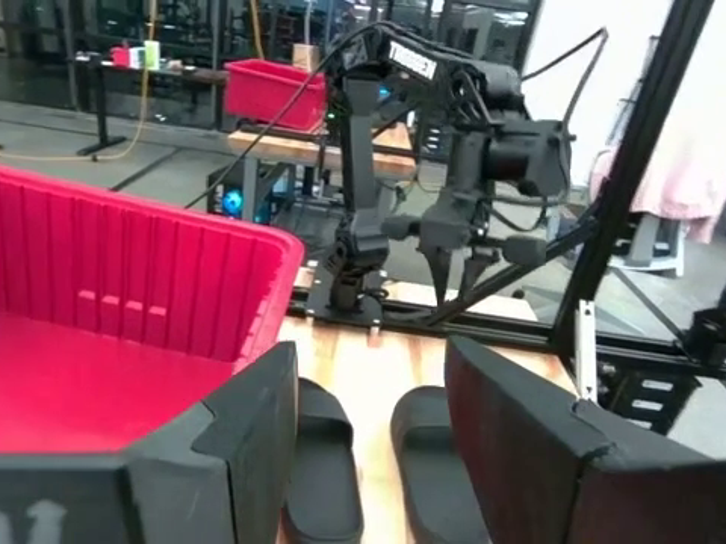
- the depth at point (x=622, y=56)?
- 4.82 metres
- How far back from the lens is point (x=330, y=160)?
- 1.97 metres
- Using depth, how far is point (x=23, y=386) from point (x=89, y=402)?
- 0.08 metres
